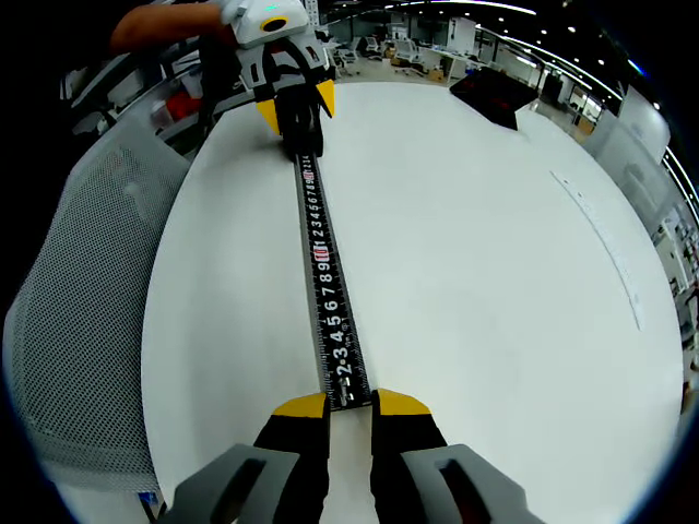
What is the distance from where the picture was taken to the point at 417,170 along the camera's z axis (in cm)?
21.8

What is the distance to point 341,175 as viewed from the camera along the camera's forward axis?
0.713 feet

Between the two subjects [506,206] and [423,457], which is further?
[506,206]

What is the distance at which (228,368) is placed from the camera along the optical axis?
0.13 metres

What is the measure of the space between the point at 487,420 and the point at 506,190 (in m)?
0.23

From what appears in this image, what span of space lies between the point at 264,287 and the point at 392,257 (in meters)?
0.10

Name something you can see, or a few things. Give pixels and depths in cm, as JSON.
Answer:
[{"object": "blade", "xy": [324, 268], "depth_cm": 16.0}, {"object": "case", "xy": [297, 122], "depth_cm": 20.6}]

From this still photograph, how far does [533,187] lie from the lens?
0.693ft

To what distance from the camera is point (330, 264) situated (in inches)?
6.38

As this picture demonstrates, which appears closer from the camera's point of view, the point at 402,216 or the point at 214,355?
the point at 214,355

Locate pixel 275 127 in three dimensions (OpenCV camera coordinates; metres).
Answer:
(-0.089, -0.175, 0.217)

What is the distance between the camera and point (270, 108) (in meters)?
0.20

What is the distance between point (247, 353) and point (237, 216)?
131 mm

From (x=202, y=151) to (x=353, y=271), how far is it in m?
0.36

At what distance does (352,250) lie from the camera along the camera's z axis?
0.17m

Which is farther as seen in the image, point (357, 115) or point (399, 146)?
point (357, 115)

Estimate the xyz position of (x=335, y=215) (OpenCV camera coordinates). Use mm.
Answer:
(-14, -52, 190)

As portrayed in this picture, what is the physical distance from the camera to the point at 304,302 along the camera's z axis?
15.3cm
